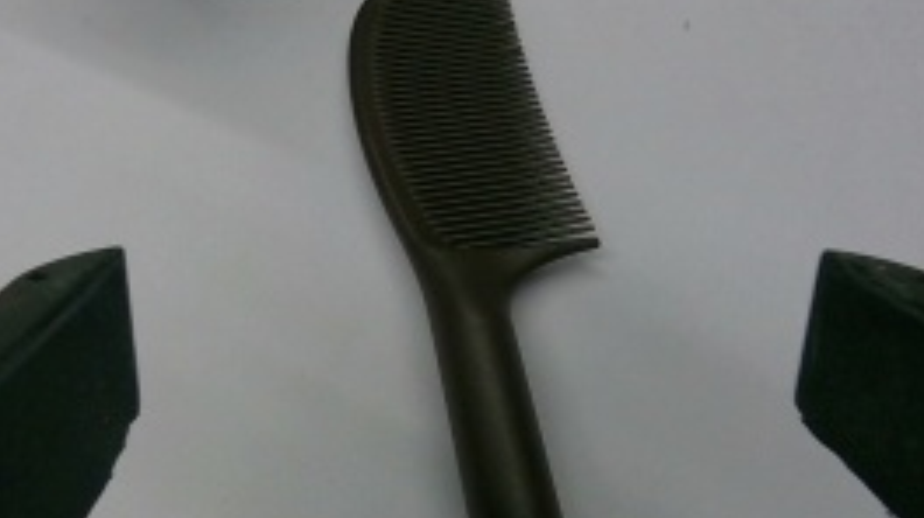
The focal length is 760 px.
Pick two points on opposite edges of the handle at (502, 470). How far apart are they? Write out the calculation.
True span ≈ 1.7 cm
Edge pixels: (464, 479), (542, 462)
Span in pixels = √((542 − 464)² + (479 − 462)²) = 80 px
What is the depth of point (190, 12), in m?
0.24
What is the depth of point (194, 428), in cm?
17.3
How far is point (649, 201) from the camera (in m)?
0.19
